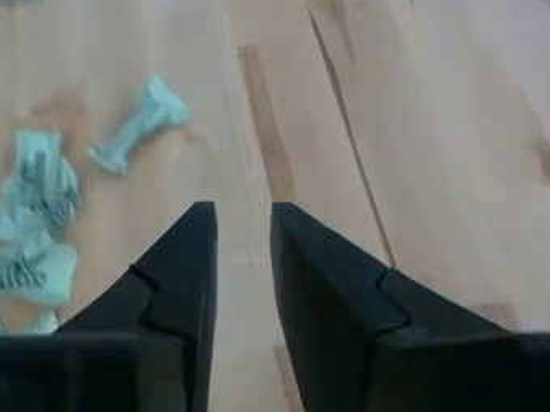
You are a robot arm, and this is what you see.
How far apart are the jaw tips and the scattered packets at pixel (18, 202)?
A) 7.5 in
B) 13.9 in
A)

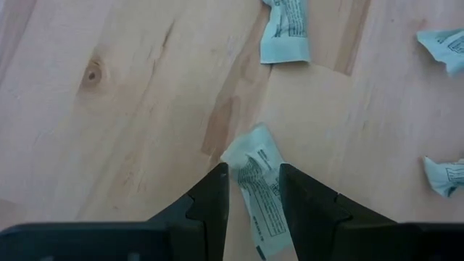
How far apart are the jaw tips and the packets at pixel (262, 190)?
0.5 in.

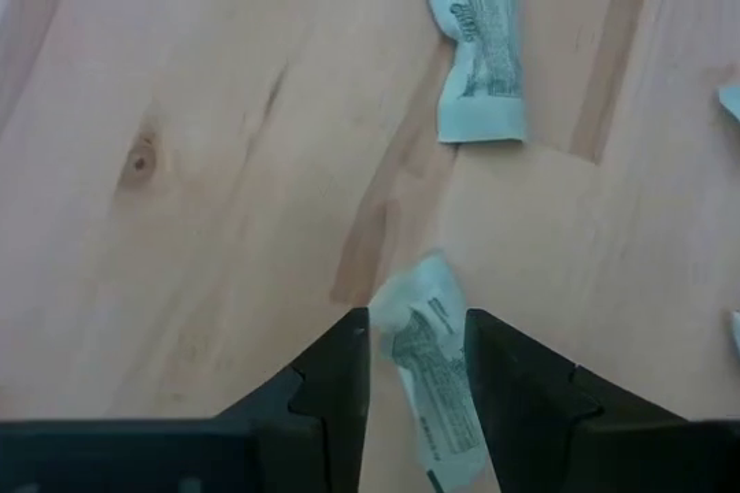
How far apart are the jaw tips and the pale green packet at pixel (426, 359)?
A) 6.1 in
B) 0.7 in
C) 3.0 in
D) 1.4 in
B)

